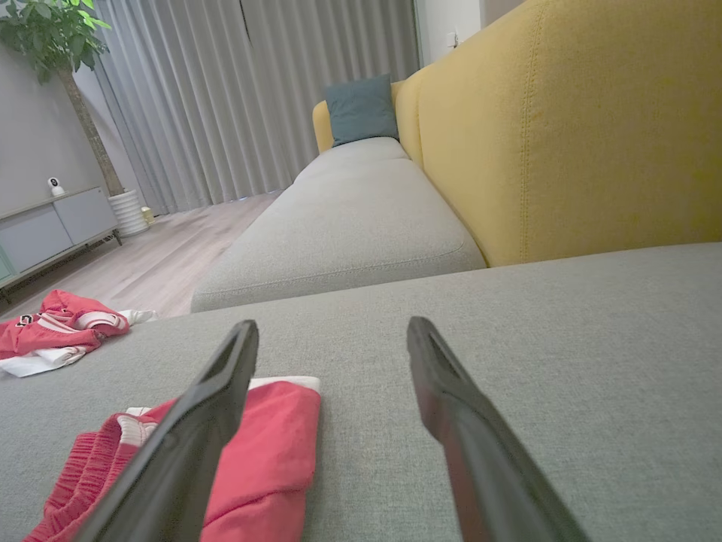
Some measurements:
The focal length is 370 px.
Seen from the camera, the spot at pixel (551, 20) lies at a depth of 48.0cm.
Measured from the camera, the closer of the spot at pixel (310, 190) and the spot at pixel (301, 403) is the spot at pixel (301, 403).
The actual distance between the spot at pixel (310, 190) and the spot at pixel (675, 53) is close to 90.7cm.
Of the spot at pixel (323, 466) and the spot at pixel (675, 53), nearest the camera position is the spot at pixel (323, 466).
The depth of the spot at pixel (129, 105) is 351.4cm.
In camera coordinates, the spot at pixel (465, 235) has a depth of 69.7cm.
